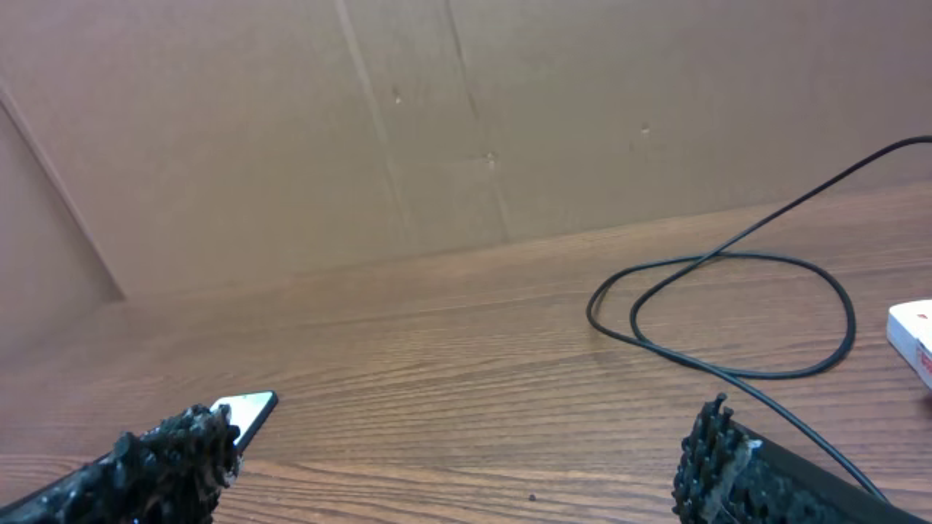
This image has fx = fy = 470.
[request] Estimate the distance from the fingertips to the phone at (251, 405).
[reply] about 43.4 centimetres
